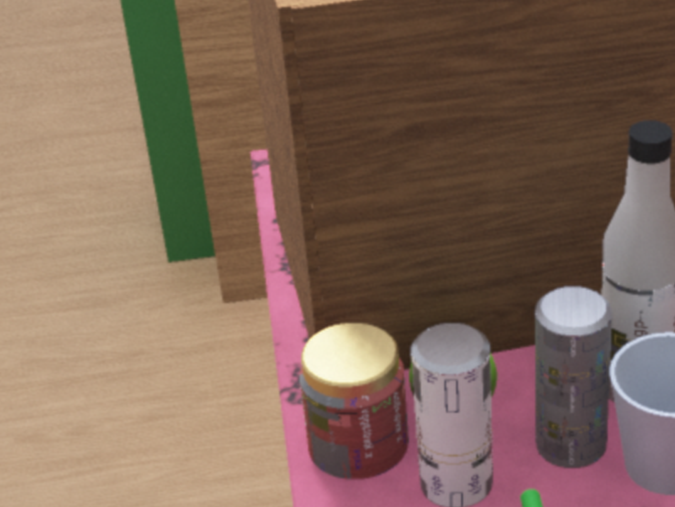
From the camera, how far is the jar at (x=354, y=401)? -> It's about 3.5 feet away.
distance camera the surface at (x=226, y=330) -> Roughly 8.8 feet.
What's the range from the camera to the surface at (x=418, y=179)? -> Close to 3.6 feet.
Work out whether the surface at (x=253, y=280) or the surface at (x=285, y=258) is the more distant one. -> The surface at (x=253, y=280) is further away.
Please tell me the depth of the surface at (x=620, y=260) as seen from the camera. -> About 3.5 feet from the camera.
